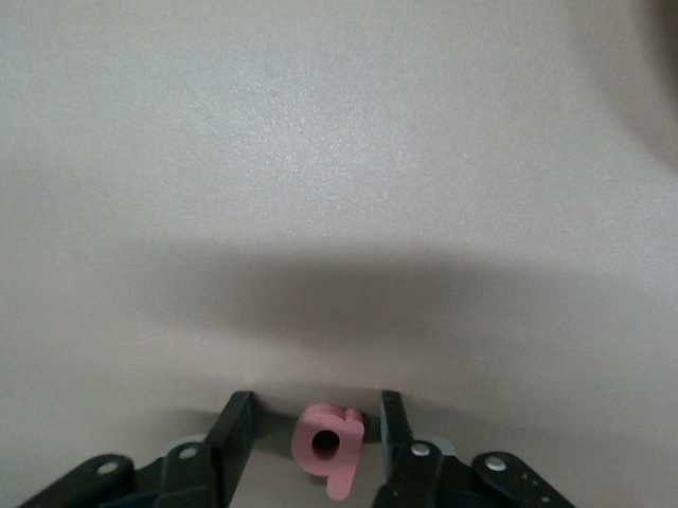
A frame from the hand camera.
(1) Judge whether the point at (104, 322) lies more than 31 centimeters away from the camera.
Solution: no
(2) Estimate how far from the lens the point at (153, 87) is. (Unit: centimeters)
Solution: I'd say 14.3 centimeters.
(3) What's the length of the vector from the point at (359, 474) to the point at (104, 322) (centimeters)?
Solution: Just about 11.3 centimeters.
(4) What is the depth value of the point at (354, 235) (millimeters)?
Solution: Estimated at 149 millimeters.
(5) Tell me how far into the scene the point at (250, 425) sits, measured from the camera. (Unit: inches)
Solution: 6.2 inches, roughly.
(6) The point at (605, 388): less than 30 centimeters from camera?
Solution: yes
